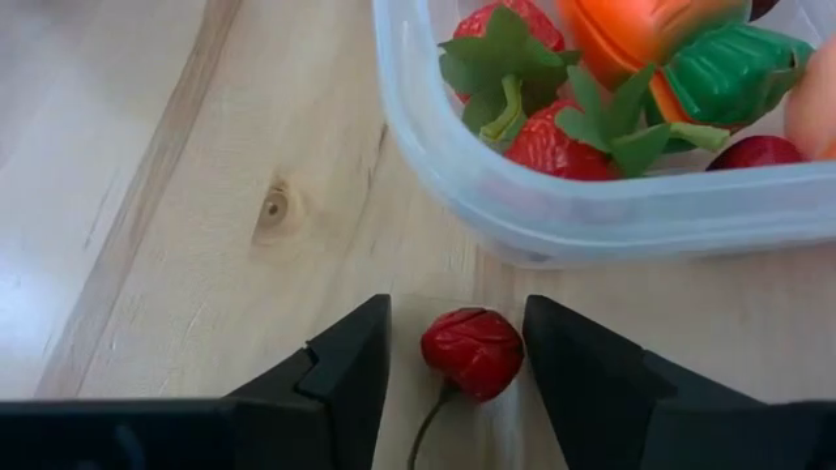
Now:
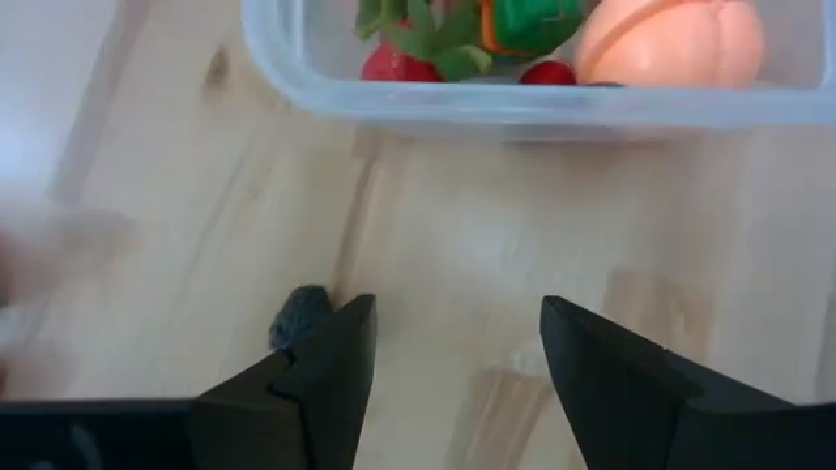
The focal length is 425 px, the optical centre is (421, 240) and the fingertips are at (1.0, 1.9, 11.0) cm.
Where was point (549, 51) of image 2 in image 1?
[755, 120]
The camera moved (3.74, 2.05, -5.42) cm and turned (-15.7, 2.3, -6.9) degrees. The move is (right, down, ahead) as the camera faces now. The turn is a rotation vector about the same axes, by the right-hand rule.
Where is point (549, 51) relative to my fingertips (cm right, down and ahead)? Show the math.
Match in image 1: (755, 120)
Lens distortion: small
Without the rotation = (755, 120) rotated by (15.7, -2.3, 6.9) degrees = (783, 33)
Disparity in x = 783 − 549 = 234 px
Pixels from centre = 783 − 421 = 362 px
Depth = (focal length × move right − pixels from centre × move ahead) ÷ disparity = (425 × 3.74 − 362 × (-5.42)) ÷ 234 = (1589.5 − (-1962.04)) ÷ 234 = 3551.54 ÷ 234 = 15.2 cm
Right of the camera = (x − centre x) × depth ÷ focal length = (549 − 421) × 15.2 ÷ 425 = 4.6 cm
Down from the camera = (y − centre y) × depth ÷ focal length = (51 − 240) × 15.2 ÷ 425 = -6.8 cm
From the fingertips = (right, down, depth) − fingertips = (4.6, -6.8, 15.2) − (1.0, 1.9, 11.0) = (3.6, -8.7, 4.2) cm
Would closing now pinch that exact spot? no
